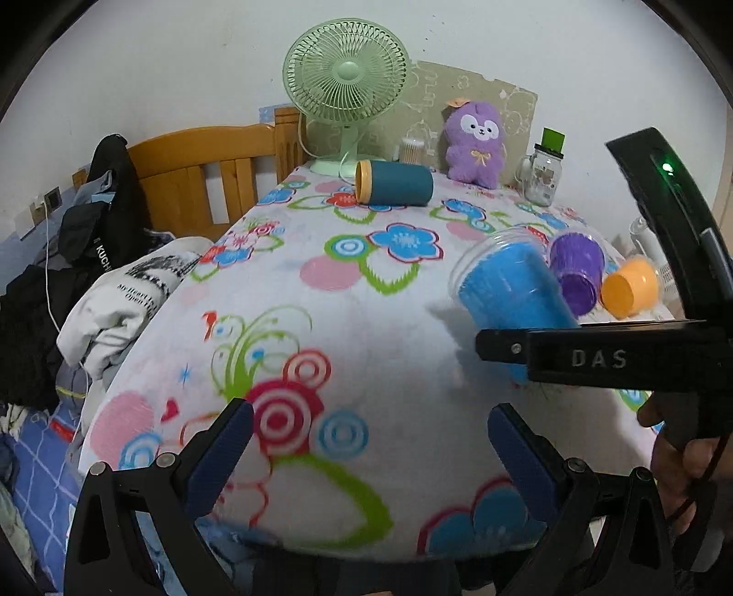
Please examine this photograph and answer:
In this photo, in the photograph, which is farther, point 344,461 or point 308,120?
point 308,120

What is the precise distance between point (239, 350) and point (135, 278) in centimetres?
33.0

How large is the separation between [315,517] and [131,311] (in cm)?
37.3

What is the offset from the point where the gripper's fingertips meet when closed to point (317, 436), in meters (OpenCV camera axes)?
(-0.027, 0.028, 0.010)

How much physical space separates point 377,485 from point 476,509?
53 mm

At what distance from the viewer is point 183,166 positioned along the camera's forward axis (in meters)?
0.57

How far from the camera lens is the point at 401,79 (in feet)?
1.17

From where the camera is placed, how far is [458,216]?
382 mm

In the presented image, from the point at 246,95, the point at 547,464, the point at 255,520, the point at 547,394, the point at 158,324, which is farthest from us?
the point at 246,95

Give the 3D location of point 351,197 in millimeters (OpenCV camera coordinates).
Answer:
(-27, -189, 407)

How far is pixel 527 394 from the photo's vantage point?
167 millimetres

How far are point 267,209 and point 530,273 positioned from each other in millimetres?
349

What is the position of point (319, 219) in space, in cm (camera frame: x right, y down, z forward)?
(-6.3, -12.7, 33.8)

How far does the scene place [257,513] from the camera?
4.11 inches

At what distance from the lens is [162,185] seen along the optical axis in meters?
0.60

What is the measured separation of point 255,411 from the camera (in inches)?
5.78

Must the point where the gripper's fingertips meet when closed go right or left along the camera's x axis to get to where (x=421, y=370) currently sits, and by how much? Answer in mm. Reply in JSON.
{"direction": "right", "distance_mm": 34}

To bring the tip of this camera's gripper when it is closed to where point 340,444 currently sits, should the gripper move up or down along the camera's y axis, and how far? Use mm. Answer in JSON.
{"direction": "down", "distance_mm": 31}

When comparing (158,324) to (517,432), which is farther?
(158,324)

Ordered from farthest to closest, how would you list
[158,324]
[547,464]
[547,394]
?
[158,324] > [547,394] > [547,464]

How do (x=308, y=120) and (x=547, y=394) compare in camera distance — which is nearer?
(x=547, y=394)

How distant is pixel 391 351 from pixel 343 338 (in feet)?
0.11

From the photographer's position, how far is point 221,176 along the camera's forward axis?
0.62 m

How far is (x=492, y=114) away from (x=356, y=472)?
718 millimetres

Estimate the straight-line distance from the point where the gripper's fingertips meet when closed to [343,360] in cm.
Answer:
5.4

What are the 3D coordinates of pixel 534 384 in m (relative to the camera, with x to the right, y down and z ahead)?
(0.118, 0.046, 0.173)

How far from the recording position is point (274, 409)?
150mm
